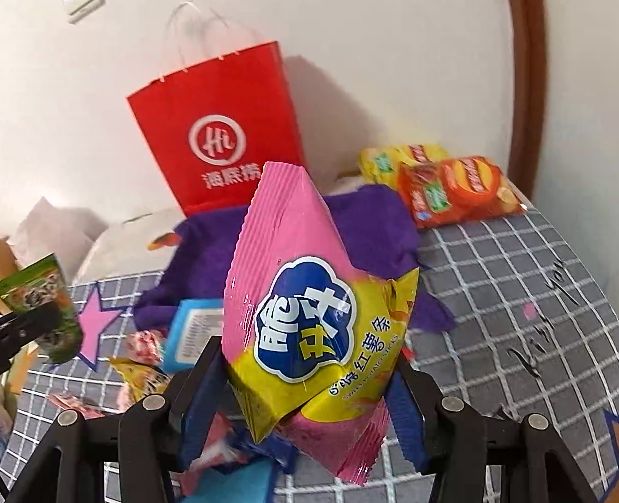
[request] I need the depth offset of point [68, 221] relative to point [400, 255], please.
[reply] 0.211 meters
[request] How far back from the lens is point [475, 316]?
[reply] 0.294 meters
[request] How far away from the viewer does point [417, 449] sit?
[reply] 0.064 meters
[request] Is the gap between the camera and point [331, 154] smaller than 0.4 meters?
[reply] no
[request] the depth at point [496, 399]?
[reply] 0.220 meters
